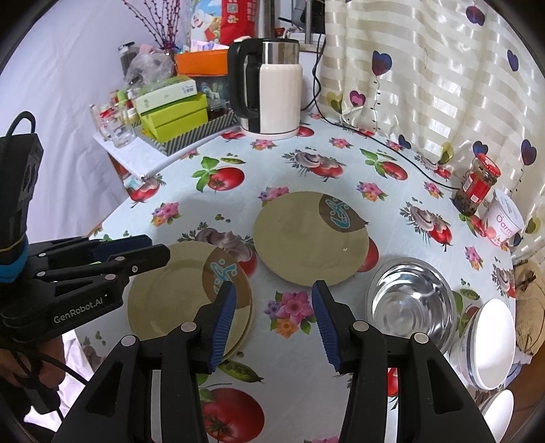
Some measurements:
is the large tan plate near 309,237 thinner than 70 millimetres across
A) Yes
B) No
Answer:
B)
Work out which of the electric kettle near 264,68 and the steel bowl near 409,299 is closer to the camera.
A) the steel bowl
B) the electric kettle
Answer:
A)
The large tan plate near 309,237 to the steel bowl near 409,299, how far?
A) 20 millimetres
B) 40 millimetres
C) 80 millimetres
D) 158 millimetres
Answer:
D)
